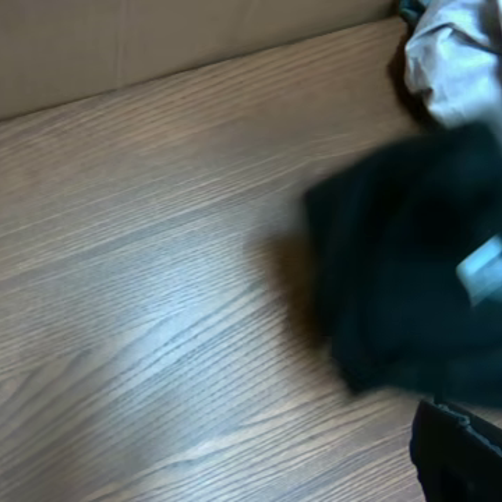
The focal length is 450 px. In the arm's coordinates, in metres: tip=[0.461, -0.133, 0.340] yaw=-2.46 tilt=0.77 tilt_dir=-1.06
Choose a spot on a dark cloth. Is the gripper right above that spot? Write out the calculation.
Dark cloth: pixel (410, 209)
Spot straight below the gripper: (138, 395)
Offset right in the picture: about 0.168 m
Offset up in the picture: about 0.121 m
Picture right, in the arm's axes = (cos(yaw), sin(yaw)) = (cos(-2.46), sin(-2.46)) = (-0.777, -0.630)
Picture up, in the arm's axes = (-sin(yaw), cos(yaw)) = (0.630, -0.777)
Move = offset right * picture right + offset up * picture up = 0.168 * (-0.777, -0.630) + 0.121 * (0.630, -0.777) = (-0.054, -0.200) m
New position = tip + move = (0.461, -0.133) + (-0.054, -0.200) = (0.407, -0.333) m
Distance to move = sqrt((-0.054)^2 + (-0.200)^2) = 0.207 m
Lined up (within 0.02 m)? 0.207 >= 0.02, so no
